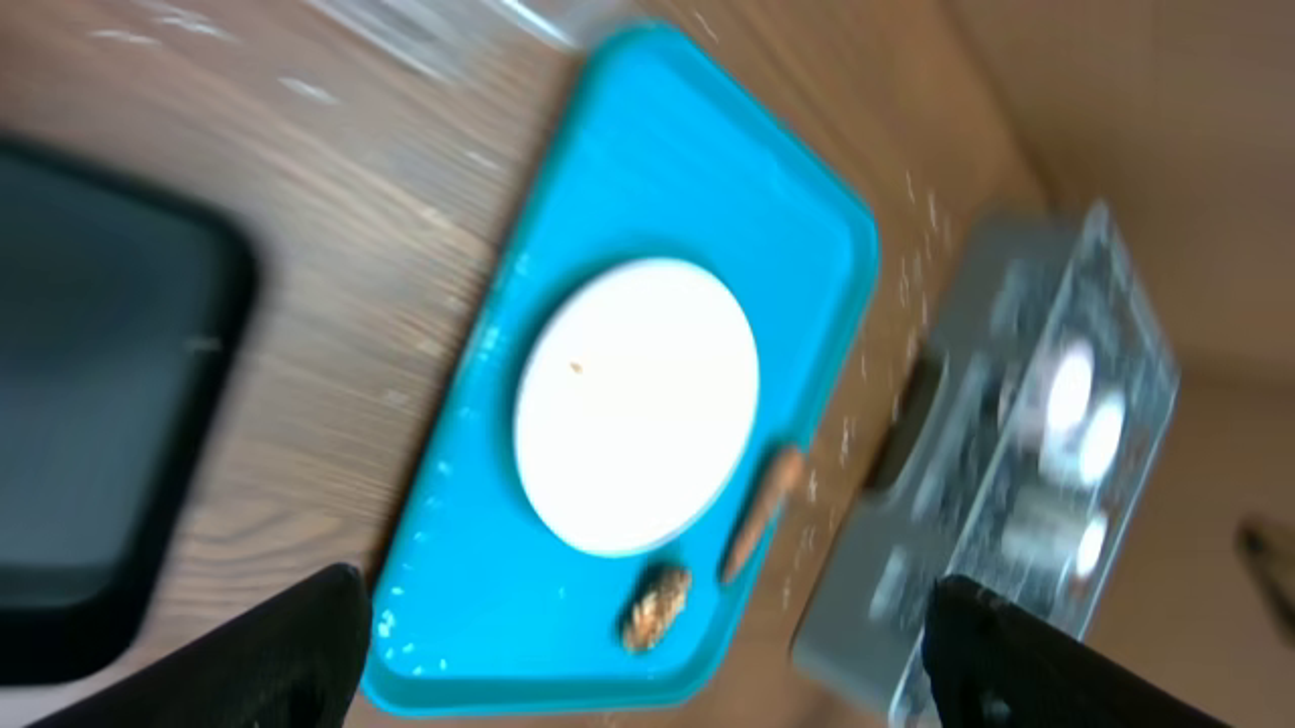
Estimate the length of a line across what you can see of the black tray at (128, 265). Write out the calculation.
Physical size ≈ 18.0 cm
Opposite edges: (129, 180), (129, 644)
Size in the image = 644 − 180 = 464 px
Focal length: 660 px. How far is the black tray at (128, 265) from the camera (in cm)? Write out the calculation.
Depth = focal length × physical size / size in the image = 660 × 18.0 / 464 = 25.6 cm
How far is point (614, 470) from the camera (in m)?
0.42
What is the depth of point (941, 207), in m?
0.61
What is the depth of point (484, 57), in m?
0.32
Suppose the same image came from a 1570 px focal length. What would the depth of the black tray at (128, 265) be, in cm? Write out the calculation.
Depth = focal length × physical size / size in the image = 1570 × 18.0 / 464 = 60.9 cm
